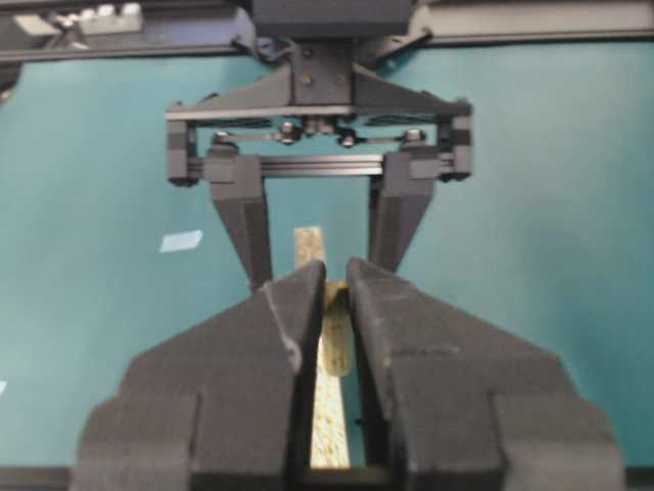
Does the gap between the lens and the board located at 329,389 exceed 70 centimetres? no
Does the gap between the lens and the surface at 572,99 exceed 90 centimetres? no
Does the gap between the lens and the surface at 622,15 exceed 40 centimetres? yes
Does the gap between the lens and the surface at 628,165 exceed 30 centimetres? yes
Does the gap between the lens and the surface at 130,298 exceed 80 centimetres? no
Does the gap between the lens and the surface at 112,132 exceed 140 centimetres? no
